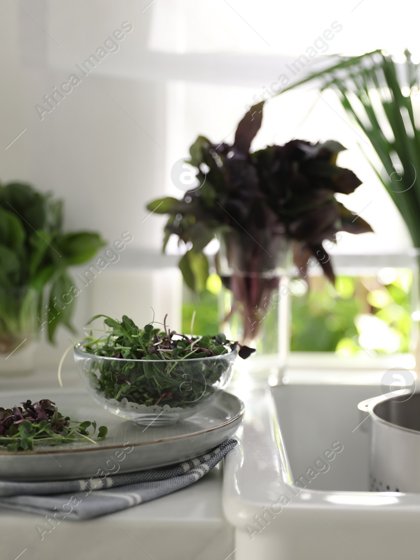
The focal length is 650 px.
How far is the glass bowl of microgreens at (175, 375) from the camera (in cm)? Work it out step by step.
Edge pixels: (74, 345), (228, 382)
Real size ≈ 15.1 cm
Size in pixels = √((228 − 74)² + (382 − 345)²) = 158 px
Distance = focal length × real size / size in pixels = 650 × 15.1 / 158 = 62.1 cm
